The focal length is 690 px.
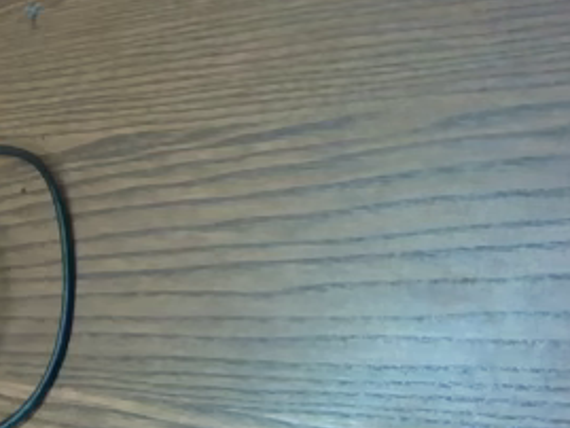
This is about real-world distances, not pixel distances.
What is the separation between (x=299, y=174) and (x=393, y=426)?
102 millimetres

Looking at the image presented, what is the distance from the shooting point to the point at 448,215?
0.26m

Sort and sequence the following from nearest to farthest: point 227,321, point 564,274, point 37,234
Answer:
point 564,274 < point 227,321 < point 37,234

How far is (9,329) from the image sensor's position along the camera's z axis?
0.31m

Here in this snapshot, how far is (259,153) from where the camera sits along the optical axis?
29.4 centimetres

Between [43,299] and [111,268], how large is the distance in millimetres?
39

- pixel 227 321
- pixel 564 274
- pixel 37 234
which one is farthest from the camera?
pixel 37 234

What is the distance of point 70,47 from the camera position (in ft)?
1.13

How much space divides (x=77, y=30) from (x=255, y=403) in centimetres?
20.9

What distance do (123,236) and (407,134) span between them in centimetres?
12.6

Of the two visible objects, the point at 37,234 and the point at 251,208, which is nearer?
the point at 251,208

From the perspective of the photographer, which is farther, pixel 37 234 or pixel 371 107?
pixel 37 234

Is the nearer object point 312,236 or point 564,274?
point 564,274

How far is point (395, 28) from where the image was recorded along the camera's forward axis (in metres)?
0.29

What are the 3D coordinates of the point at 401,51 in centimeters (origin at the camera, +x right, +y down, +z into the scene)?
(4.4, -6.4, 28.8)

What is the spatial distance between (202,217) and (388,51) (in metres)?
0.10

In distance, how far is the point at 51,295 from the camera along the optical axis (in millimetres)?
305

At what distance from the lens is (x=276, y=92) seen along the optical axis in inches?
11.79

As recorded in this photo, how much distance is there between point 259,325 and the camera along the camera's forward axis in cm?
27.3

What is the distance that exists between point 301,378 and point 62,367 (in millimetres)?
108

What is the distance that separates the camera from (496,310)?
0.25 metres

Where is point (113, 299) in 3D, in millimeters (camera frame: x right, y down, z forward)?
(-75, 38, 295)

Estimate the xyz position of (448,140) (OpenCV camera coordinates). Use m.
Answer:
(0.058, -0.027, 0.272)
